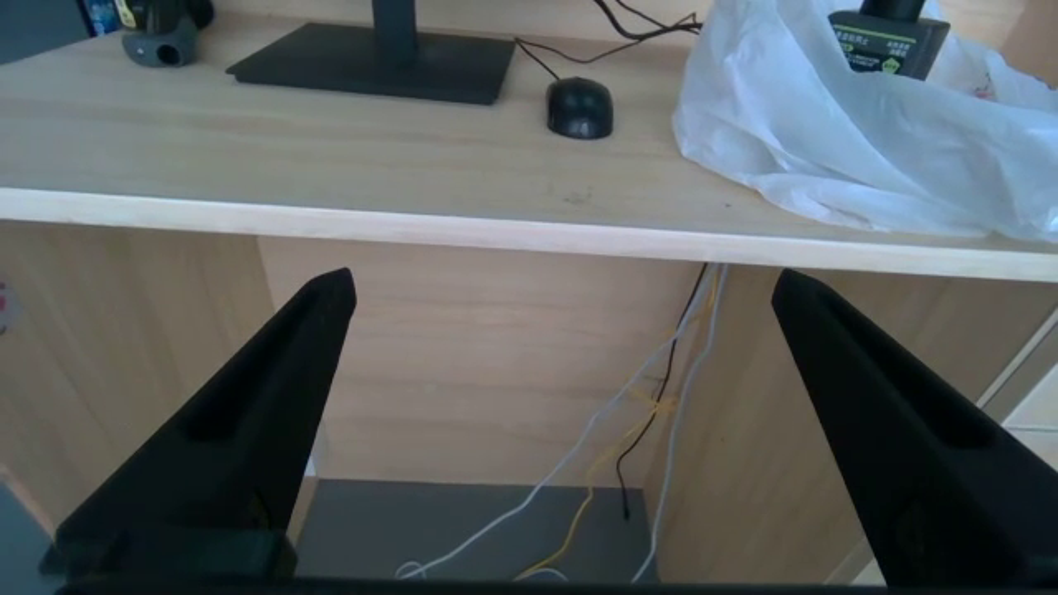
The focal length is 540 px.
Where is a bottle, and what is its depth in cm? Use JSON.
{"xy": [890, 40], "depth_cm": 31.4}
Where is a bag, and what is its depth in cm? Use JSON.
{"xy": [880, 151], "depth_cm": 29.9}
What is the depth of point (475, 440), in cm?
114.2
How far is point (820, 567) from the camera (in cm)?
59.1
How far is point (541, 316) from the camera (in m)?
0.930
